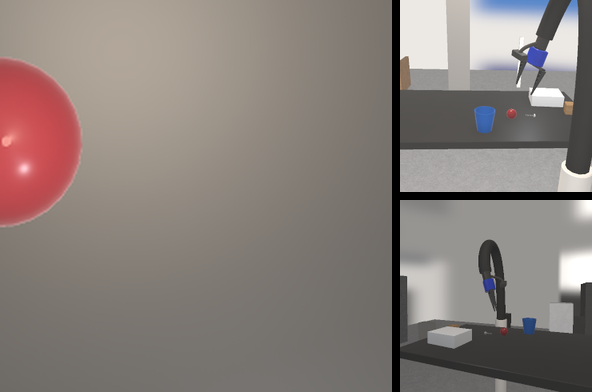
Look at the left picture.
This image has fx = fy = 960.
Please report the distance between the lens and the point at (224, 255). Answer in mm. Answer: 278
What depth does the camera see the point at (87, 8) at (mm)? Answer: 263
Need depth of the point at (57, 285) from the camera. Answer in mm. Answer: 264
The point at (19, 63) is how far from the camera (mm)? Answer: 229
